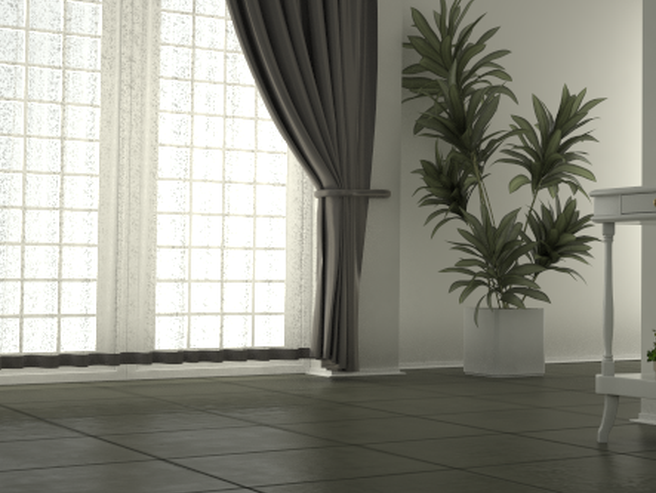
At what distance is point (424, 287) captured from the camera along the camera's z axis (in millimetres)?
7417

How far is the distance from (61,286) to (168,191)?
0.68 m

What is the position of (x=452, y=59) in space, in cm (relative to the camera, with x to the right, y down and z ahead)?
(67, -101, 704)

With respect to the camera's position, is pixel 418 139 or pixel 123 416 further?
pixel 418 139

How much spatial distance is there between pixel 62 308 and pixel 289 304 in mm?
1104

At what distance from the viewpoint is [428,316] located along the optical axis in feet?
24.4

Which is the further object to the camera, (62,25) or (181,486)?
(62,25)

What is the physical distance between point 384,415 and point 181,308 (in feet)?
5.55

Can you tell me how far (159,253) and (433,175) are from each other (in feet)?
5.06

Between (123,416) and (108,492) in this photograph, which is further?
(123,416)

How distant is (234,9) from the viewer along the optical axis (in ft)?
20.7

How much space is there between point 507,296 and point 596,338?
5.03ft

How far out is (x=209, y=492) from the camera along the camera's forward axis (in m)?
3.20

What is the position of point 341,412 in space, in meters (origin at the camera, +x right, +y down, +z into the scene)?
(0.05, 0.63, 5.03)

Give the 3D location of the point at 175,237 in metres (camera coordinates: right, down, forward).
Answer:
(-0.71, -0.04, 6.31)

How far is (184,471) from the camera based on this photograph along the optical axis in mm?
3542

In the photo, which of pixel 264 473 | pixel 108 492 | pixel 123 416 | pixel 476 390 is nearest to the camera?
pixel 108 492

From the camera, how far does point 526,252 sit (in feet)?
21.6

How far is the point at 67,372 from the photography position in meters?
6.42

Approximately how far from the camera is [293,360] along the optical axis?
275 inches

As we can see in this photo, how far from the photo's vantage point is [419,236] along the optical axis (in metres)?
7.41

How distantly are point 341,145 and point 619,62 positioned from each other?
247 cm

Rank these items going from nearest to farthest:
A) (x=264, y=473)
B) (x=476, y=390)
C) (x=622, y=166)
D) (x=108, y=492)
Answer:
(x=108, y=492) < (x=264, y=473) < (x=476, y=390) < (x=622, y=166)
